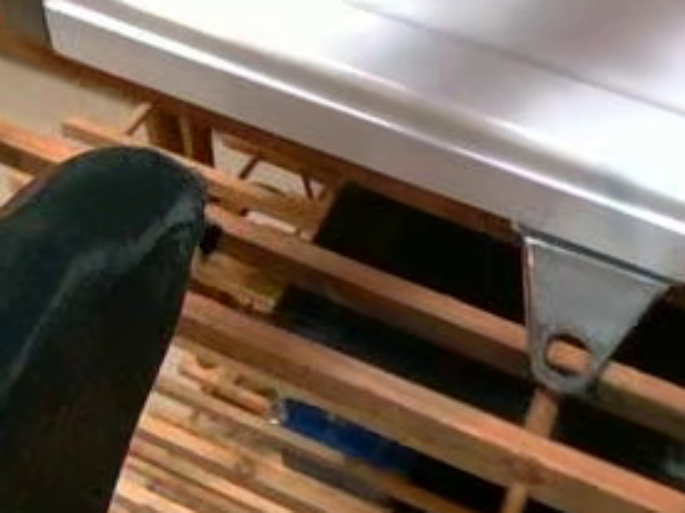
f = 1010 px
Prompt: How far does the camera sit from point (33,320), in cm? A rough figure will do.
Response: Maybe 7 cm.

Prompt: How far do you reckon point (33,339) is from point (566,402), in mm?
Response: Close to 226 mm.

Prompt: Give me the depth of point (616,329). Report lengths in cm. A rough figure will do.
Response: Around 25 cm.

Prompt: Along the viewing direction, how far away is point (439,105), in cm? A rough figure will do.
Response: It's 24 cm away.

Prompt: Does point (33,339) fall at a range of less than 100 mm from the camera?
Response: Yes

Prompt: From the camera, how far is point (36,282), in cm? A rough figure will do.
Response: Depth: 7 cm.

